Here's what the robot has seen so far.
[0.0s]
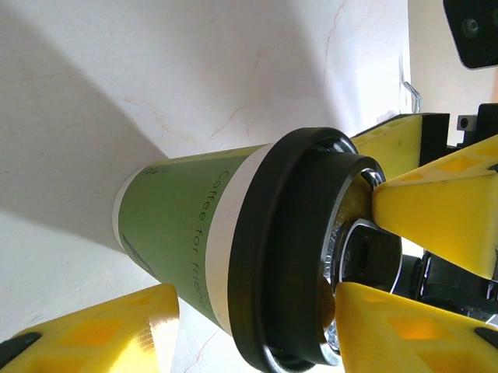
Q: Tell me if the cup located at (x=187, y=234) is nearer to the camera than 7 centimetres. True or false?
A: false
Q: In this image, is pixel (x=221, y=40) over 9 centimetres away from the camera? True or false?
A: true
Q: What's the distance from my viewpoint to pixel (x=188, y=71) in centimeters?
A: 19.4
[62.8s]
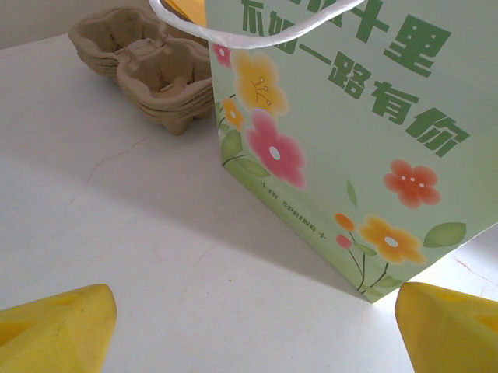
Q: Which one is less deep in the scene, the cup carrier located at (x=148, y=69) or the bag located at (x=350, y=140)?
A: bag
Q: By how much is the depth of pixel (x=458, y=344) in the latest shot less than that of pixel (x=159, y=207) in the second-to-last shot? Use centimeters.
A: 5.9
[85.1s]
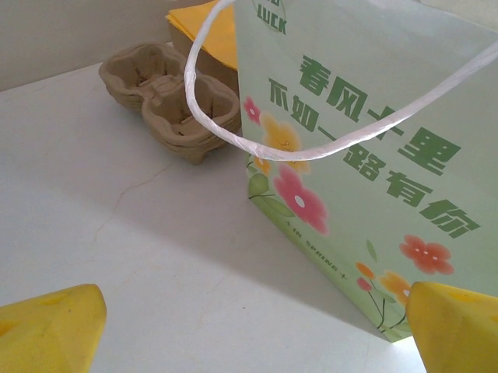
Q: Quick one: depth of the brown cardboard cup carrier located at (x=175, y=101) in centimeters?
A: 38.6
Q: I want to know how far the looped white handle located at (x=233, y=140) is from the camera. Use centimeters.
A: 10.4
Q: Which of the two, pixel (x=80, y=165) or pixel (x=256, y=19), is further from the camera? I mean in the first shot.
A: pixel (x=256, y=19)
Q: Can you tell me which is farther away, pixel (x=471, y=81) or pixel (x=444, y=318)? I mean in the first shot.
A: pixel (x=471, y=81)
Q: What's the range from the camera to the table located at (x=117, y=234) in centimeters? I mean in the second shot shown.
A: 29.8
